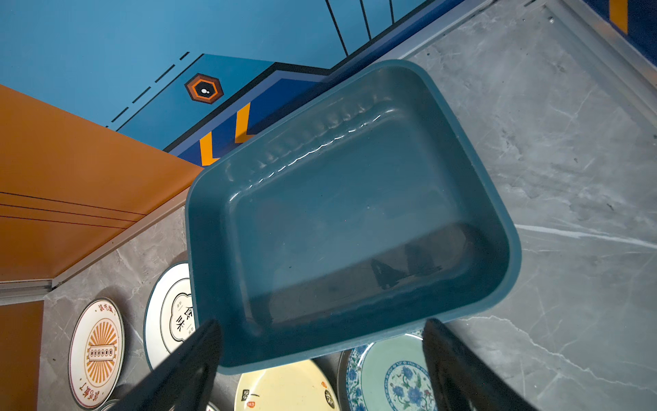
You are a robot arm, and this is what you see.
1. How far would the fingers have to move in a straight line to touch the plastic bin located at (x=192, y=249) (centimeters)? No need to be exact.
28 cm
2. How far forward along the tool axis does the teal-patterned plate located at (x=391, y=377) sit relative to the gripper's fingertips (centimeters)? No need to be exact.
8 cm
3. The cream plate located at (x=284, y=388): nearer than 18 cm to the end effector's fingertips?
nope
4. In the photo, does the teal-patterned plate located at (x=391, y=377) appear to the left of the hand?
nope
